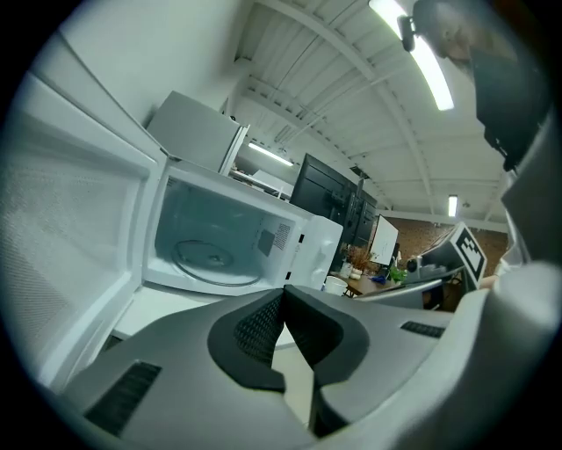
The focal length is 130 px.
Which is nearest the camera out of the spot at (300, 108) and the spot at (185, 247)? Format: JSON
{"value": "spot at (185, 247)"}
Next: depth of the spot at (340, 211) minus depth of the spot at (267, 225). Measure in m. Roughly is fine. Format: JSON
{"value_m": 0.89}
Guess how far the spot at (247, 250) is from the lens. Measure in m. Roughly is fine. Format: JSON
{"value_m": 0.52}
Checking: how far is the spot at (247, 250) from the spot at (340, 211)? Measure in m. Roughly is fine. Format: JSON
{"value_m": 1.15}
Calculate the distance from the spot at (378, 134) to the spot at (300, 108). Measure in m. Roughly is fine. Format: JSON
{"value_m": 1.49}
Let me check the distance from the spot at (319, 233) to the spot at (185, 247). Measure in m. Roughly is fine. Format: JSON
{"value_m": 0.39}
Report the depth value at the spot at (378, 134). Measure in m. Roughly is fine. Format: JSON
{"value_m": 1.81}
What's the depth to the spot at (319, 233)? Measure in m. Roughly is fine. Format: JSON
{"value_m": 0.33}
